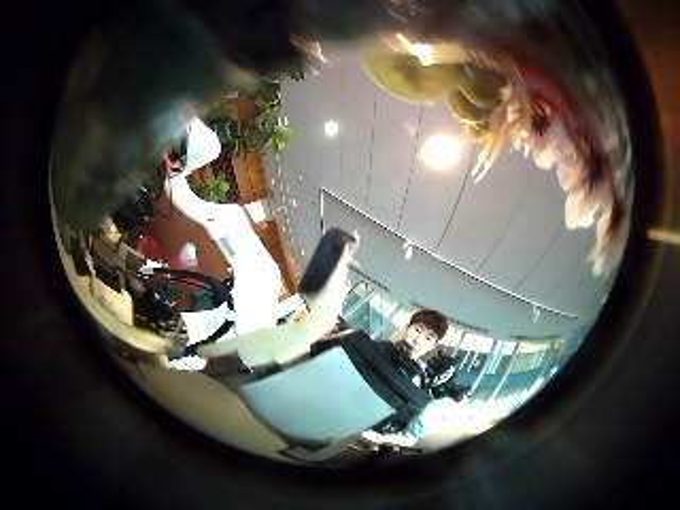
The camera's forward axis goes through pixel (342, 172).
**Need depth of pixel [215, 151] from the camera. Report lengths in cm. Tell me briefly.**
That's 24.5 cm.

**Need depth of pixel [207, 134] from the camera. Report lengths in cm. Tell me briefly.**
That's 22.3 cm.

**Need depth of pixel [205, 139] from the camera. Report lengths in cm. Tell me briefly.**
That's 21.9 cm.

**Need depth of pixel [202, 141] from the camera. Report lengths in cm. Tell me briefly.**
That's 21.6 cm.

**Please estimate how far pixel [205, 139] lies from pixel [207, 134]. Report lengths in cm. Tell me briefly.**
Close to 0.9 cm.

